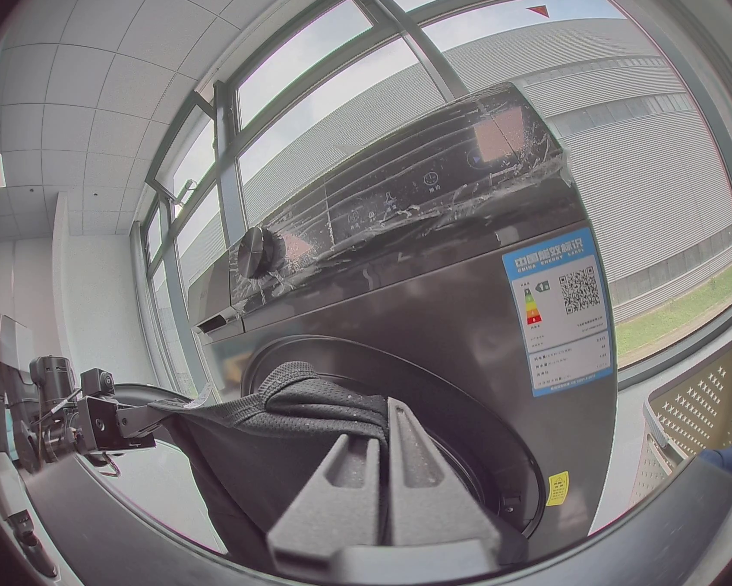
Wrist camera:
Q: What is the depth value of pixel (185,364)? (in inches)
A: approximately 90.8 in
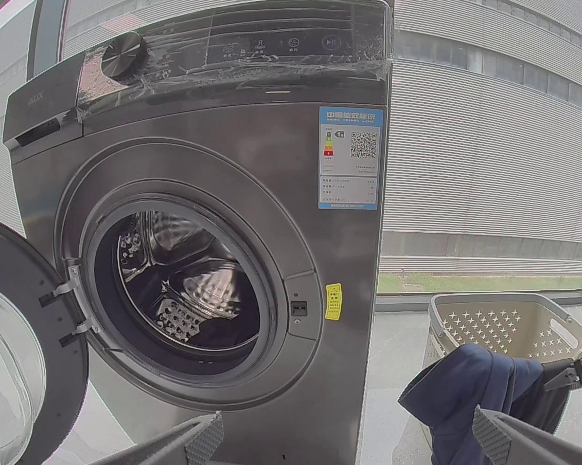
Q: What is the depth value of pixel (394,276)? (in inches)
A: approximately 45.0 in
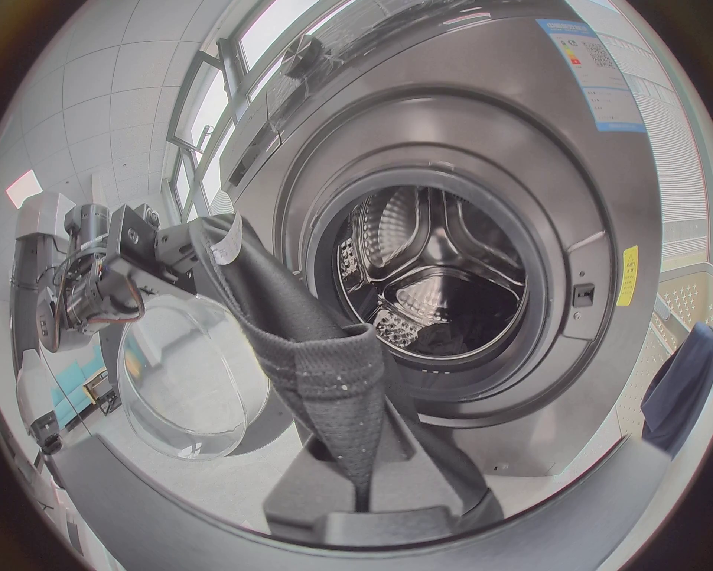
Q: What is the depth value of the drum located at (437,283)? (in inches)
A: approximately 19.3 in
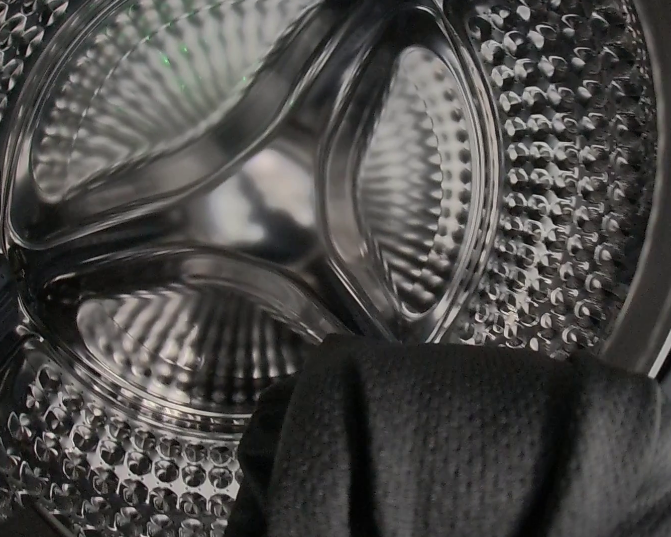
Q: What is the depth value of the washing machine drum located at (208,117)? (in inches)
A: approximately 6.5 in
